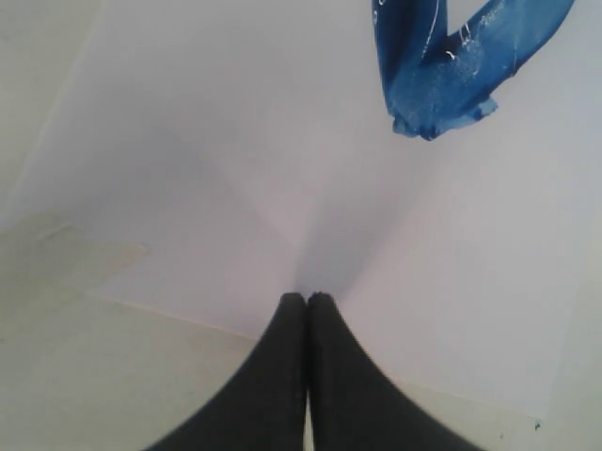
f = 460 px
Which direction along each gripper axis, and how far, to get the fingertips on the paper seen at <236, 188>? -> 1.8 cm to the left, 3.4 cm up, 1.3 cm forward.
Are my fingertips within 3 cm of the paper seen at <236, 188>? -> No.
